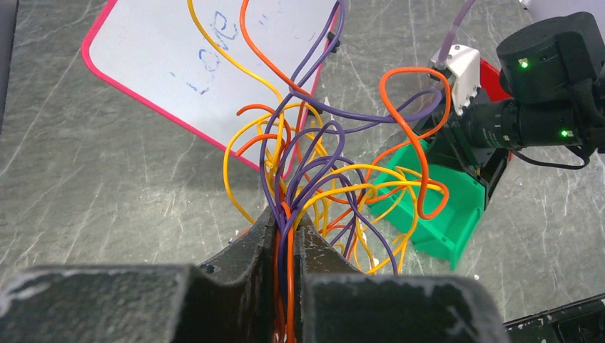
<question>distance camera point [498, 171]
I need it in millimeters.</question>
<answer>467 mm</answer>
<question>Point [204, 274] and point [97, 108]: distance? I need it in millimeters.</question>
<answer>549 mm</answer>
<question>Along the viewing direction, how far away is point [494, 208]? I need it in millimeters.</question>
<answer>549 mm</answer>
